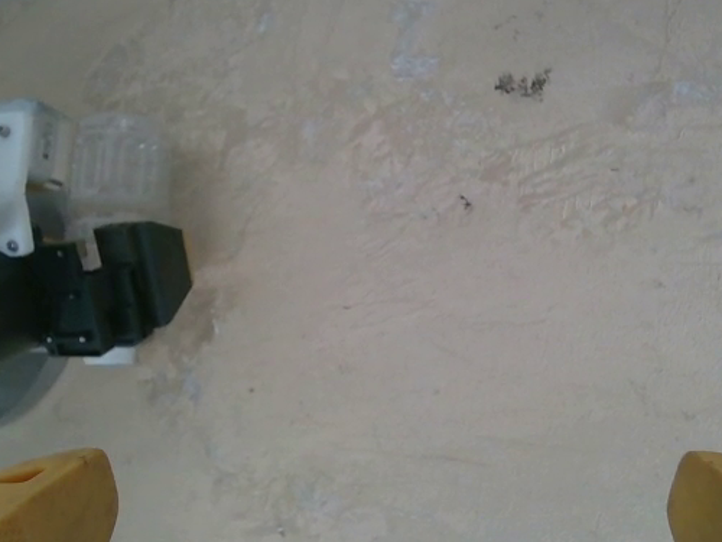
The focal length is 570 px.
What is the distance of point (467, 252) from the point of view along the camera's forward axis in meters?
0.315

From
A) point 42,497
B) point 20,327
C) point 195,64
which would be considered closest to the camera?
point 42,497

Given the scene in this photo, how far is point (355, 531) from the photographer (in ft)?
1.039

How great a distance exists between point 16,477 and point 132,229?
0.781ft

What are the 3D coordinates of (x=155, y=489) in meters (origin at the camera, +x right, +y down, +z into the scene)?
(-0.136, 0.144, 0.381)

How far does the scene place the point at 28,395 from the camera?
1.396 feet

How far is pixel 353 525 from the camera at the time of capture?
31.8 centimetres

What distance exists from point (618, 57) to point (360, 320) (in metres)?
0.203

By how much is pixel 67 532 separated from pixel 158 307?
0.799 feet

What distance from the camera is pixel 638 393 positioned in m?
0.267

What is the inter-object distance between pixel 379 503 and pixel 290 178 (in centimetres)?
20.7

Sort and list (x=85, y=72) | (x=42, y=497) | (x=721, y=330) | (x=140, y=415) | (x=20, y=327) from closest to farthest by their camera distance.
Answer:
(x=42, y=497)
(x=721, y=330)
(x=20, y=327)
(x=140, y=415)
(x=85, y=72)

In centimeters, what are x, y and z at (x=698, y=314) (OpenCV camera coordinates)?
(16.0, 2.1, 26.1)

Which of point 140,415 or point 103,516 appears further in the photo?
point 140,415

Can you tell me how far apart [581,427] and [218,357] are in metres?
0.227

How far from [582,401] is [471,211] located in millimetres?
117

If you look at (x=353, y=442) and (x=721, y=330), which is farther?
(x=353, y=442)

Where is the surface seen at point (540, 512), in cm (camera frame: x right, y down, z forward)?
(8.9, 12.0, 27.7)

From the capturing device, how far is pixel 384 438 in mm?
318

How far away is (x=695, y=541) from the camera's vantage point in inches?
3.31

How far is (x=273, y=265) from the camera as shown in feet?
1.215

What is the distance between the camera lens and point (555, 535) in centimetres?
27.2
